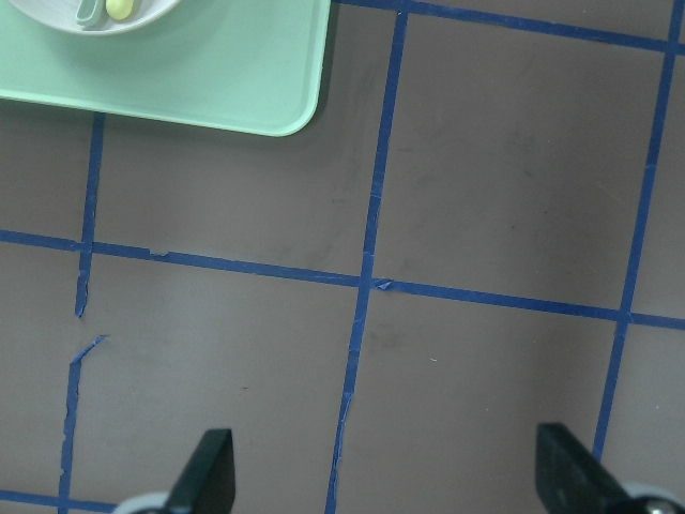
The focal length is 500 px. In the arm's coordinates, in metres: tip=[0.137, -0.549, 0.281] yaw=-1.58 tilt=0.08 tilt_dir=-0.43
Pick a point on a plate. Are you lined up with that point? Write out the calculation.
Plate: pixel (62, 18)
Spot straight below the gripper: (350, 313)
Offset right in the picture ≈ -0.235 m
Offset up in the picture ≈ 0.257 m
Picture right, in the arm's axes = (cos(yaw), sin(yaw)) = (cos(-1.58), sin(-1.58)) = (-0.009, -1.000)
Picture up, in the arm's axes = (-sin(yaw), cos(yaw)) = (1.000, -0.009)
Move = offset right × picture right + offset up × picture up = -0.235 × (-0.009, -1.000) + 0.257 × (1.000, -0.009) = (0.259, 0.233) m
Target = tip + move = (0.137, -0.549) + (0.259, 0.233) = (0.396, -0.316) m
Length of the move = √(0.259² + 0.233²) = 0.348 m
Lined up (within 0.02 m)? 0.348 ≥ 0.02, so no
